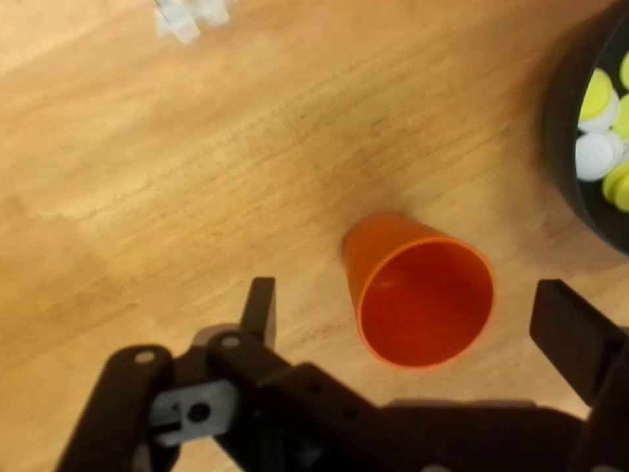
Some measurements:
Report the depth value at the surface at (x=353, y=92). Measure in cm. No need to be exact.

Maybe 29 centimeters.

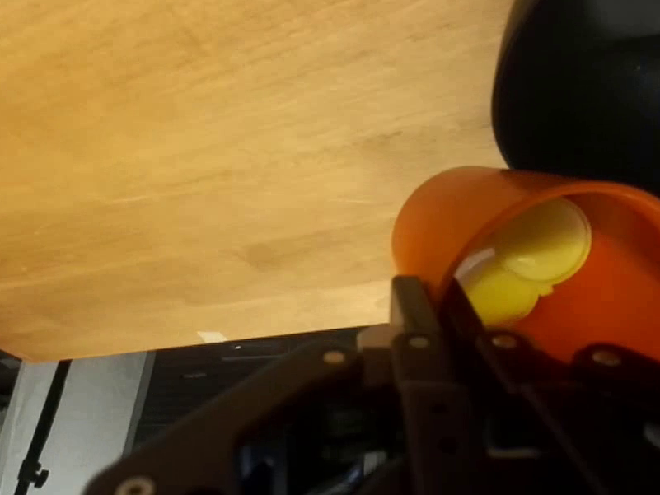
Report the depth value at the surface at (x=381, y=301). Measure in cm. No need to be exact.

Maybe 48 centimeters.

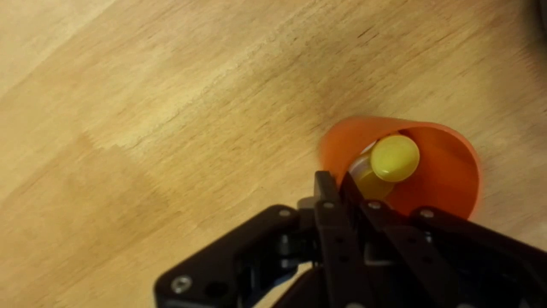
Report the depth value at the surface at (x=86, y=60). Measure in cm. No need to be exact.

Maybe 23 centimeters.

